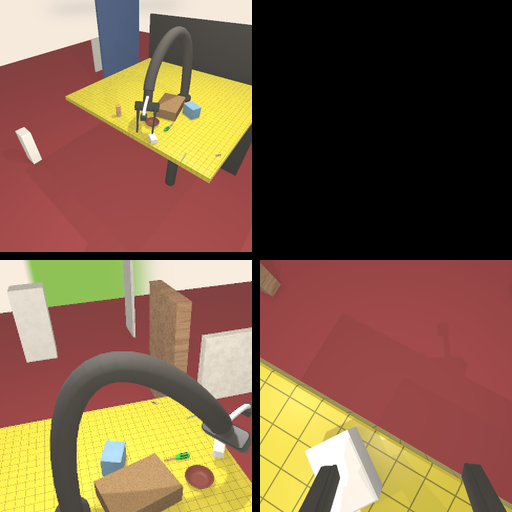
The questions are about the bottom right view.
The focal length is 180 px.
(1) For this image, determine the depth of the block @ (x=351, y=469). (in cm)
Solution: 12.3
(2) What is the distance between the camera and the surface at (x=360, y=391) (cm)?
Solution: 106.8
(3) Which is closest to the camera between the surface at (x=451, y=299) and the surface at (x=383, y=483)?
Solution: surface at (x=383, y=483)
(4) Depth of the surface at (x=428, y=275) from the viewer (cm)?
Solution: 112.6
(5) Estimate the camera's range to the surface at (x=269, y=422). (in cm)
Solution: 16.0
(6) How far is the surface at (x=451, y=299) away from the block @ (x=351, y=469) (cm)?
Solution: 120.7
